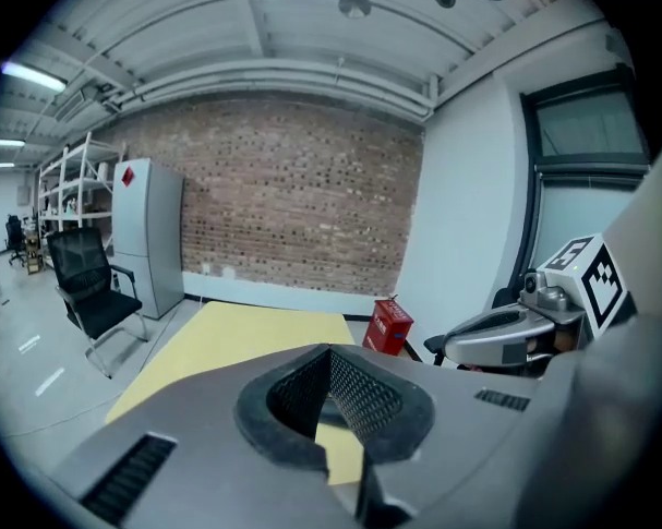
Question: How far off is the table at (228, 329) from whoever took this picture?
Answer: Maybe 0.47 m.

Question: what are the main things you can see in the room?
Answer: fridge, office chair, shelves, yellow surface, red box, window

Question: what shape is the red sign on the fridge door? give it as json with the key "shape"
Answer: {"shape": "diamond"}

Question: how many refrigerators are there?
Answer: just one

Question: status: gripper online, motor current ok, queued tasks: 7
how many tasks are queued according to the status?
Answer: there are 7 tasks queued.

